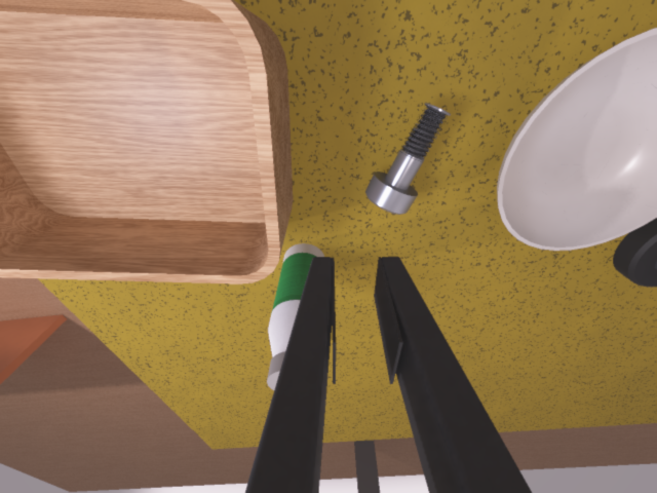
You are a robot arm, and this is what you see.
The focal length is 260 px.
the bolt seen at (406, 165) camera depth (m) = 0.19
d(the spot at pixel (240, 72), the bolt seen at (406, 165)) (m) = 0.13
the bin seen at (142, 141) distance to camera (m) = 0.20
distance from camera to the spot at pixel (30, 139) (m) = 0.20
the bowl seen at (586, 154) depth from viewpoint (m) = 0.21
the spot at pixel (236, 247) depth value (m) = 0.21
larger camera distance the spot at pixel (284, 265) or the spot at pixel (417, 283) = spot at pixel (417, 283)
